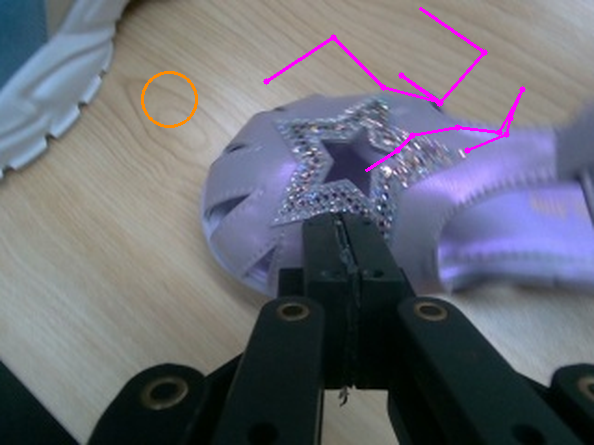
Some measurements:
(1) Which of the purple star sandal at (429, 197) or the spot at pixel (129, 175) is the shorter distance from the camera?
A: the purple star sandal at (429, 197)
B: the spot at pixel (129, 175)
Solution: A
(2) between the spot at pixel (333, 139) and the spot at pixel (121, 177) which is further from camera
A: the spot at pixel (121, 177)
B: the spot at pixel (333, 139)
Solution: A
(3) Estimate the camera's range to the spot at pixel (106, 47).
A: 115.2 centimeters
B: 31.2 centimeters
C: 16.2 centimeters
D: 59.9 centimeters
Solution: C
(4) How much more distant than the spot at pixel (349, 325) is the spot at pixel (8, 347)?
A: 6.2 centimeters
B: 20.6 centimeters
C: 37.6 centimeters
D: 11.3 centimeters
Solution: A
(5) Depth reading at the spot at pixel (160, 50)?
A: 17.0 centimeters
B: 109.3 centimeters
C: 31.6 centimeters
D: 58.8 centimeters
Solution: A
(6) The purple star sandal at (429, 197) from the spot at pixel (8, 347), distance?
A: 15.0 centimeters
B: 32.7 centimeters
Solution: A
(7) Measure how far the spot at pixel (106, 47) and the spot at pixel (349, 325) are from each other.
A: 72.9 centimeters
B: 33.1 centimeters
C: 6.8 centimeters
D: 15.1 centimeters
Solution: D
